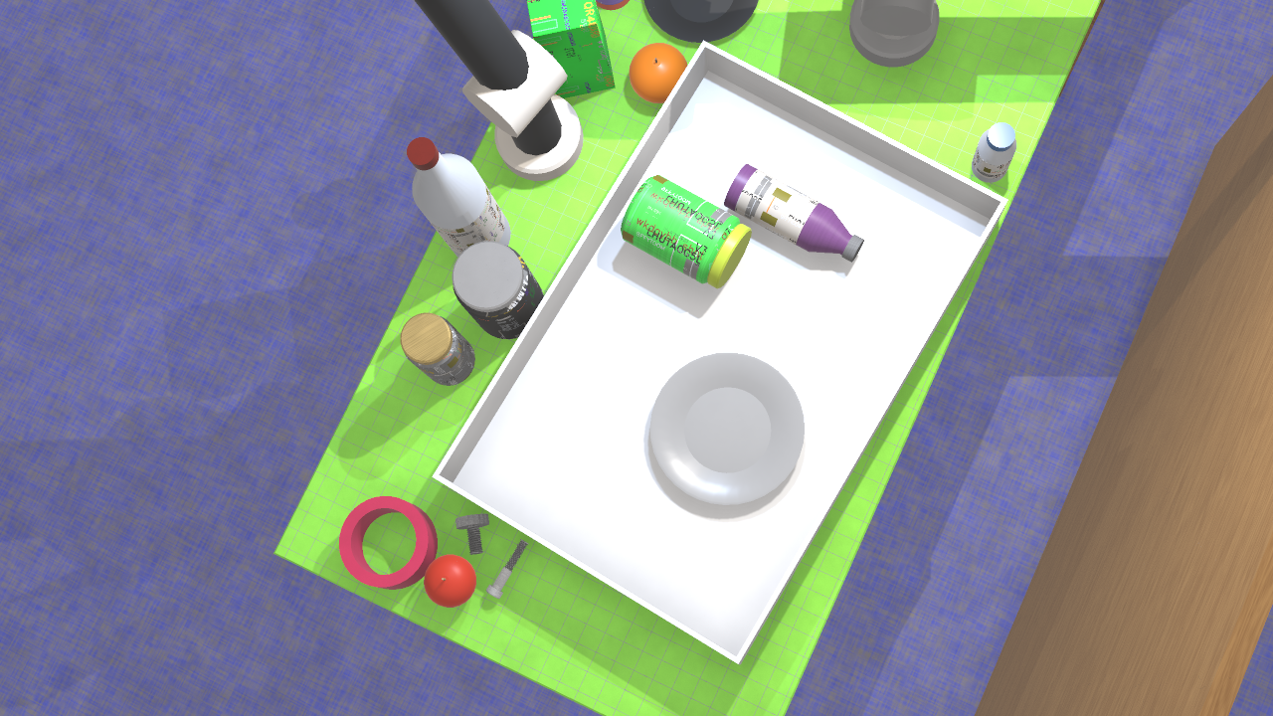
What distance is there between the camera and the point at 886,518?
254.1 centimetres

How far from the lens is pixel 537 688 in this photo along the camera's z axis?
254.0 centimetres

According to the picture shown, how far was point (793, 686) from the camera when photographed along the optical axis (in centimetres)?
167.8

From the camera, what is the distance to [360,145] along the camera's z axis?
277.5 cm

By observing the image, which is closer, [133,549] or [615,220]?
[615,220]

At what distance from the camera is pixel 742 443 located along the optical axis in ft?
5.68

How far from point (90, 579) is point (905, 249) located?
164.6cm

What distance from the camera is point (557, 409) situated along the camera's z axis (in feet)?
5.80

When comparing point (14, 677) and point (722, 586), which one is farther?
point (14, 677)

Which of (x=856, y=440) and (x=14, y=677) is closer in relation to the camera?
(x=856, y=440)

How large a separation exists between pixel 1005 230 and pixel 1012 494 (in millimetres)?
464

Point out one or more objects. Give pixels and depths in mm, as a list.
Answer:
- bolt (506,571): 1721 mm

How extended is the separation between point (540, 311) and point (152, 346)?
1276mm

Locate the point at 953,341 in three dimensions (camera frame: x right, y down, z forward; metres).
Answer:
(0.547, -0.028, 2.591)

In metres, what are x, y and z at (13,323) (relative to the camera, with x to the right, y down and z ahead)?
(-1.151, -0.063, 2.770)

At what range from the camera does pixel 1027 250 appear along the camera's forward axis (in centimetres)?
261.1

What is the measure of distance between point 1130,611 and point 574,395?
663 mm

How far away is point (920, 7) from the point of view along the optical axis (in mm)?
1673
